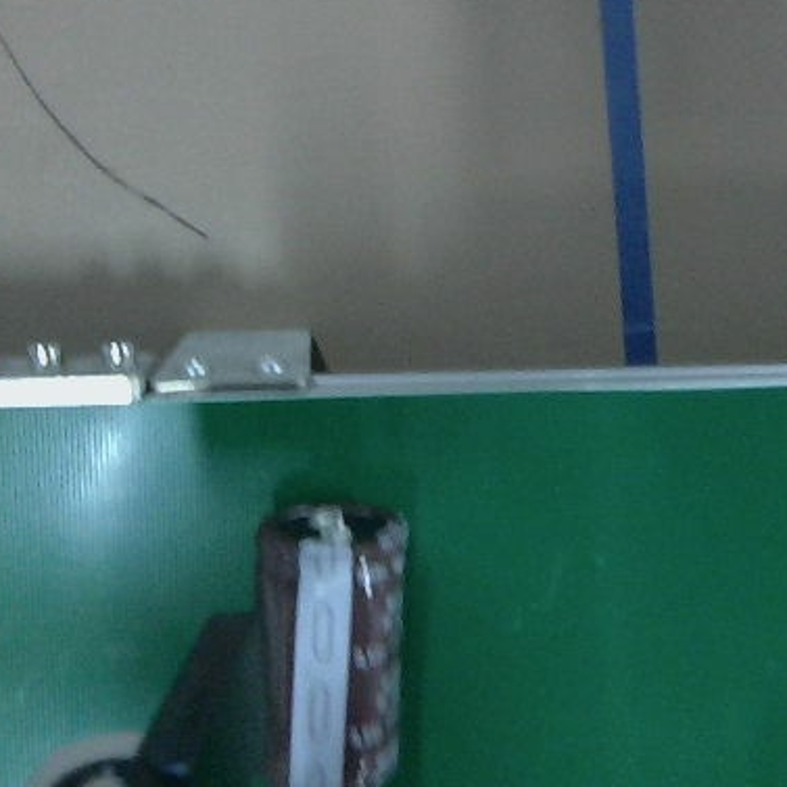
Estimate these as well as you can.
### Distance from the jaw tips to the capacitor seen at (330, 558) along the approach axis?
About 45mm

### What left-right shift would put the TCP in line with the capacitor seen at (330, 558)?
38mm left

